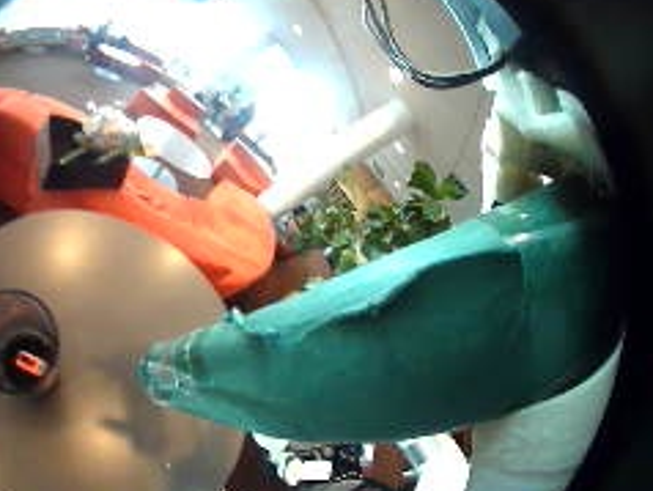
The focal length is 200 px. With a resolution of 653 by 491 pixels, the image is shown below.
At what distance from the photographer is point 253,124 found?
480.0 cm

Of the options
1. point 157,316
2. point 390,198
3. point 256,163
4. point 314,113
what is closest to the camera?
point 157,316

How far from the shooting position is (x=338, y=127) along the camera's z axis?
530.6cm

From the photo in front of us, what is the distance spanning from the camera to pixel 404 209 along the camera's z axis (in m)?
1.727

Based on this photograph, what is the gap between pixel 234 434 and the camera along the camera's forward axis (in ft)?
1.298

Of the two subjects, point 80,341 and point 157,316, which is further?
point 157,316

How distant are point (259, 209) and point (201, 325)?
2.389 metres

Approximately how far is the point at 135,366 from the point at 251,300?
1.880 meters

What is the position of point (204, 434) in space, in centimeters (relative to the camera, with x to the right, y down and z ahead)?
(-28.0, 48.7, 31.9)

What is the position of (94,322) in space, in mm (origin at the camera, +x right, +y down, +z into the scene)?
(-504, 156, 240)

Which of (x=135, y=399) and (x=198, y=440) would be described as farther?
(x=198, y=440)

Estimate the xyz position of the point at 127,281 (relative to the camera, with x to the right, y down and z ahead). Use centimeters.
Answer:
(-52.7, 7.9, 37.7)

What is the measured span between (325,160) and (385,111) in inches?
53.87

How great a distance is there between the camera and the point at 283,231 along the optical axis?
3.962 m

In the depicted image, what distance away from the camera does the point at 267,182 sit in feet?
11.822

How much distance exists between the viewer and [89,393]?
0.477ft

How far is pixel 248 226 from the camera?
211.9 centimetres

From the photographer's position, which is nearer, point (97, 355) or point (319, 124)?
point (97, 355)

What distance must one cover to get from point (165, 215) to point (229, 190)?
1.647 m

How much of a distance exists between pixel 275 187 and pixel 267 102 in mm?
3113

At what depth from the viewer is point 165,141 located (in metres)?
1.477

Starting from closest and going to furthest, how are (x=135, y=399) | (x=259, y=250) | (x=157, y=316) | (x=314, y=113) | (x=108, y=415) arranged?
(x=108, y=415) → (x=135, y=399) → (x=157, y=316) → (x=259, y=250) → (x=314, y=113)

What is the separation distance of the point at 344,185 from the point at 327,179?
316.3 cm
